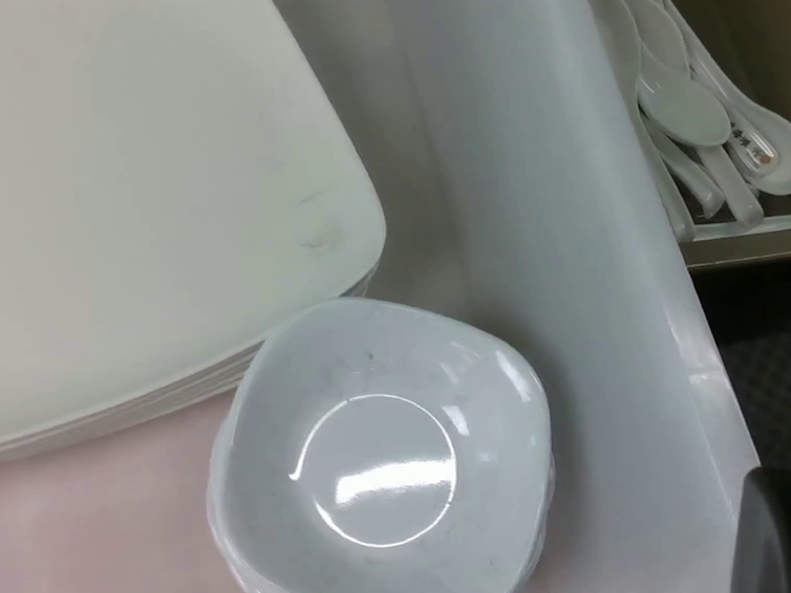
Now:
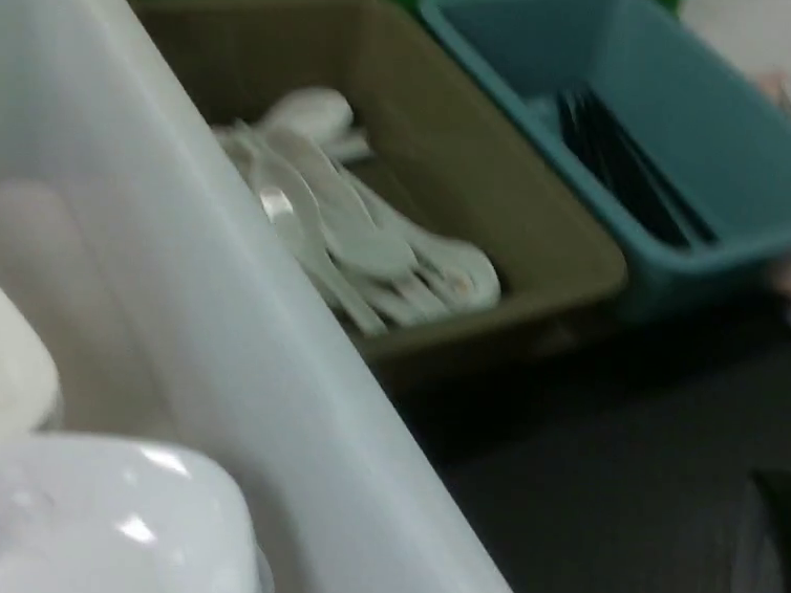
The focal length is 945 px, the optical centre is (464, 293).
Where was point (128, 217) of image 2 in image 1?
[461, 53]
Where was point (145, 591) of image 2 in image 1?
[440, 457]
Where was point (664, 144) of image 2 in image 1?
out of view
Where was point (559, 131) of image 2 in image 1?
out of view
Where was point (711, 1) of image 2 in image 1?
out of view
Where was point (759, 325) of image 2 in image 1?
out of view
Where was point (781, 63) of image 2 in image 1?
out of view
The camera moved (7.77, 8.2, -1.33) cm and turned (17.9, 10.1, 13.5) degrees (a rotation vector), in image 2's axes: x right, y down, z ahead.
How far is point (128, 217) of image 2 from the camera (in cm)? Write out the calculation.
Same point in image 1: (461, 53)
Lens distortion: small
Corrected for the turn = (461, 53) rotated by (-17.9, -10.1, -13.5) degrees = (274, 377)
Disparity in y = 377 − 217 = 160 px
Pixels from centre = 377 − 293 = 84 px
Depth = (focal length × move down − pixels from centre × move ahead) / disparity = (945 × 8.2 − 84 × (-1.33)) / 160 = (7749 − (-111.72)) / 160 = 7860.72 / 160 = 49.1 cm
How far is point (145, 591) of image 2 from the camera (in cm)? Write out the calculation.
Same point in image 1: (440, 457)
Lens distortion: small
Corrected for the turn = (440, 457) rotated by (-17.9, -10.1, -13.5) degrees = (341, 817)
Disparity in y = 817 − 591 = 226 px
Pixels from centre = 817 − 293 = 524 px
Depth = (focal length × move down − pixels from centre × move ahead) / disparity = (945 × 8.2 − 524 × (-1.33)) / 226 = (7749 − (-696.92)) / 226 = 8445.92 / 226 = 37.4 cm
